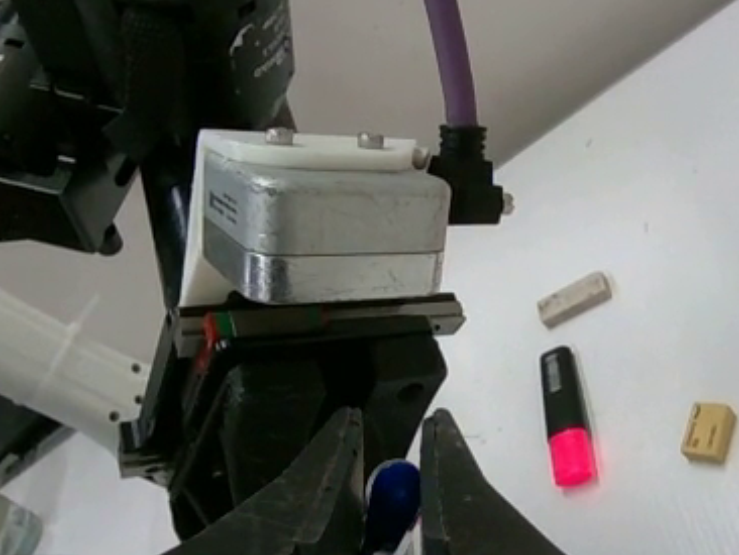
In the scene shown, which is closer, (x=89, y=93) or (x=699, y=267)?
(x=89, y=93)

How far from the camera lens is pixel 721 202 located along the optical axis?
0.54 m

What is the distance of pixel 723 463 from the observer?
0.43m

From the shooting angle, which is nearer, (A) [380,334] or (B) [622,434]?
(A) [380,334]

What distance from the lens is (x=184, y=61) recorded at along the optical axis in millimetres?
212

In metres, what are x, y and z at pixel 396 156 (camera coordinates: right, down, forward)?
(0.006, -0.025, 0.164)

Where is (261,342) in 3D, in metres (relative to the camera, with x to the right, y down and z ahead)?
(-0.026, 0.016, 0.198)

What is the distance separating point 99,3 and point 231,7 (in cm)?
3.1

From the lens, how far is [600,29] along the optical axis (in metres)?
0.73

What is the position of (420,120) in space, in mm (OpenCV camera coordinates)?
(50, -150, 769)

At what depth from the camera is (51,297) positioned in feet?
2.81

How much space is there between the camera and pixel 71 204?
0.26m

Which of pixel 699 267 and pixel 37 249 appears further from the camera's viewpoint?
pixel 37 249

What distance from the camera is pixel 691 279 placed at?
518 mm

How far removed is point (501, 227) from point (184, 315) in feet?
1.67

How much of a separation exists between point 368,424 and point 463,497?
0.400 ft

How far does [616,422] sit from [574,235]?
176 mm

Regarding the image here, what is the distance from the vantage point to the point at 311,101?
0.75 meters

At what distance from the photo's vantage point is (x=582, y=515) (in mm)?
472

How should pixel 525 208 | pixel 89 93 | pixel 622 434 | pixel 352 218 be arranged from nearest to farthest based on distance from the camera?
1. pixel 352 218
2. pixel 89 93
3. pixel 622 434
4. pixel 525 208

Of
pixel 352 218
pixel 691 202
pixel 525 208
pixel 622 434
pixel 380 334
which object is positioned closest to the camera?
pixel 352 218

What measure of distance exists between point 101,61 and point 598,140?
0.52 metres

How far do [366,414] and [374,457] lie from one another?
15 mm
